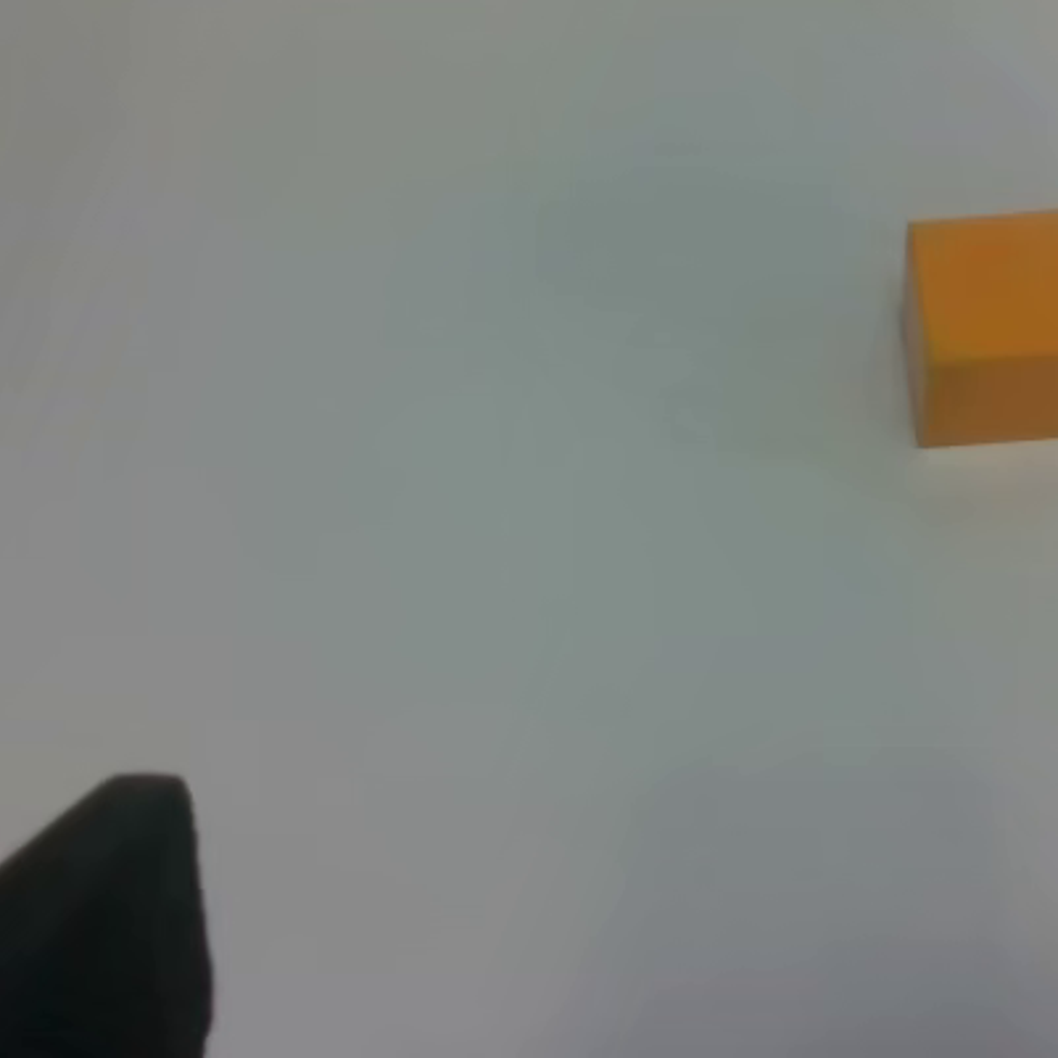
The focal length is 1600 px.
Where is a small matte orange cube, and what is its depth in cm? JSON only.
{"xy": [1003, 312], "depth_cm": 36.4}
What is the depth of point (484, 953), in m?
0.343
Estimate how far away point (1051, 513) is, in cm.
38.4
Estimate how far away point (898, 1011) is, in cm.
33.0
